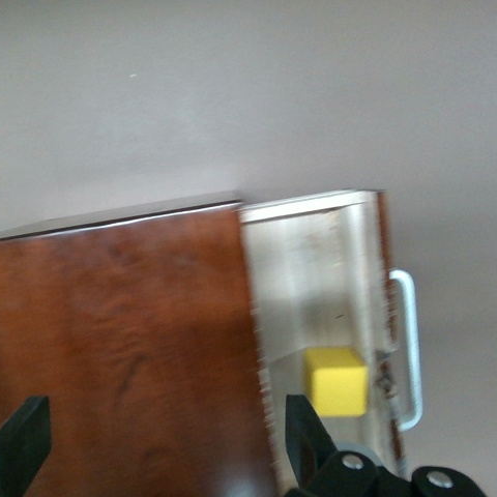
How far does the hand have to reach forward to get level with the yellow block? Tell me briefly. Estimated 20.2 centimetres.
to reach the yellow block do the jaws go right? yes
